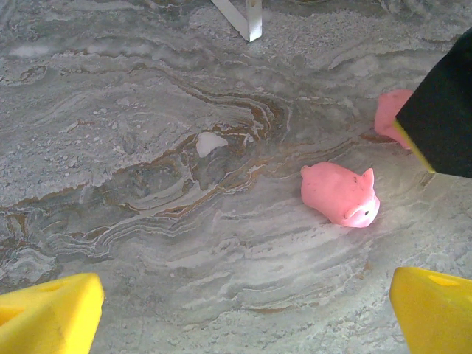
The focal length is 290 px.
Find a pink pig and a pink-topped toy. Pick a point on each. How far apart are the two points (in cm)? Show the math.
Pink pig: pixel (340, 193), depth ≈ 16.1 cm
Pink-topped toy: pixel (392, 101), depth ≈ 17.8 cm
Gap across the image ≈ 6.8 cm
Depth gap = 17.8 − 16.1 = 1.7 cm
Total distance = √(gap across the image² + depth gap²) = √(6.8² + 1.7²) = 7.0 cm
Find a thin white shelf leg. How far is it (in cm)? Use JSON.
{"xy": [249, 29], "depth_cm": 21.7}
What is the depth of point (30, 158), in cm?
20.5
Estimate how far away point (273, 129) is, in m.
0.205
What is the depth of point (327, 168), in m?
0.167
